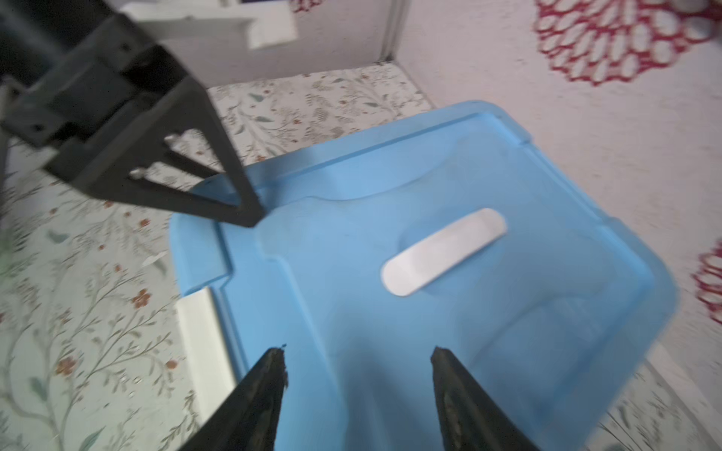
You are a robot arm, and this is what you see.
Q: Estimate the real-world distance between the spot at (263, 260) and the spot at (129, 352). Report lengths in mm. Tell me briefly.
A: approx 237 mm
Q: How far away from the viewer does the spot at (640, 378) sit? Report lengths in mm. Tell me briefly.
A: Roughly 342 mm from the viewpoint.
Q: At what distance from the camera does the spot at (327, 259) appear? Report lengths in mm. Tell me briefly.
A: Maybe 164 mm.
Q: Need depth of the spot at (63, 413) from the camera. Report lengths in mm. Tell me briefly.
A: About 236 mm from the camera.
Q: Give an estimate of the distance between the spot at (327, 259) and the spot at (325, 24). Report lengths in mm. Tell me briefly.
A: About 600 mm.
